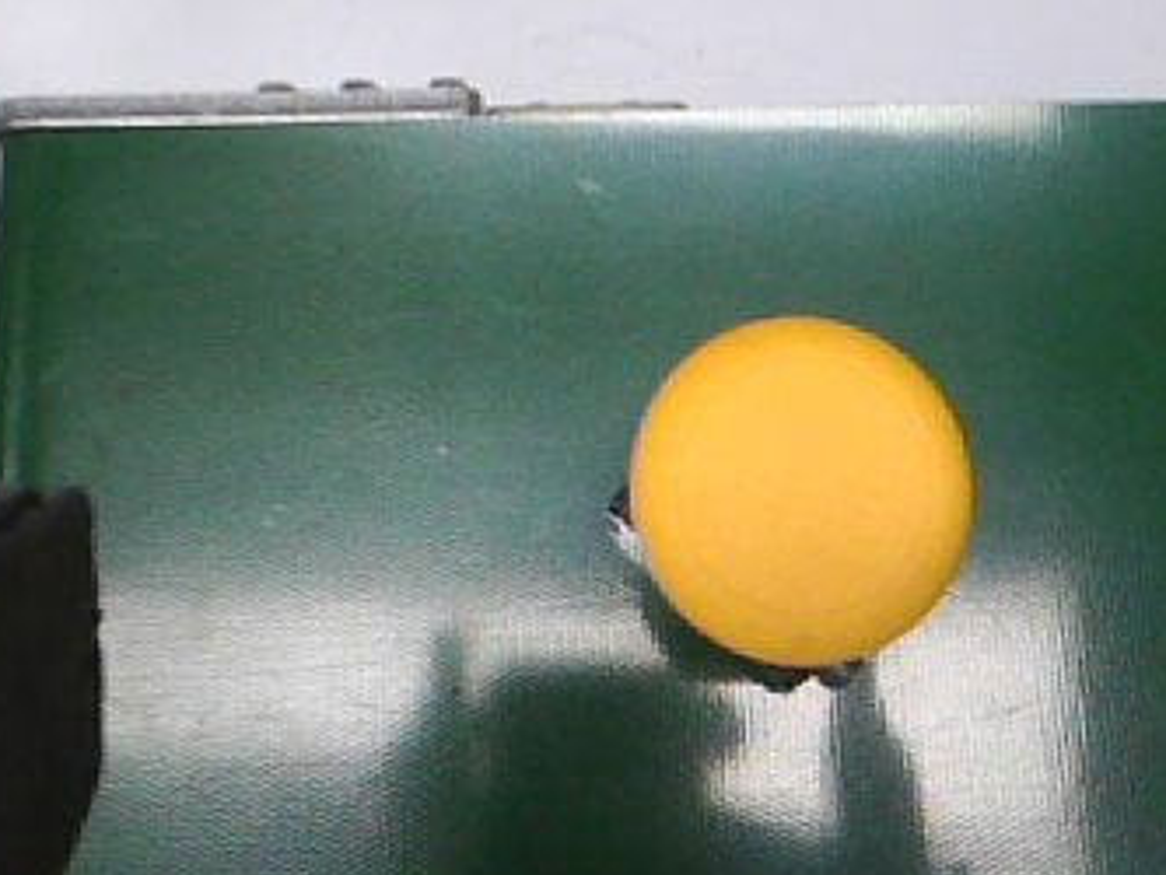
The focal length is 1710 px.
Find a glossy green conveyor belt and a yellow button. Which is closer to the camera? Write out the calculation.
Glossy green conveyor belt: at (435, 848), depth ≈ 24.3 cm
Yellow button: at (800, 456), depth ≈ 16.2 cm
Compare the depths: 16.2 < 24.3
Closer to the camera: yellow button
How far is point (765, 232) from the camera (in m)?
0.268
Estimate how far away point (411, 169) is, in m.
0.269
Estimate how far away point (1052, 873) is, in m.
0.244
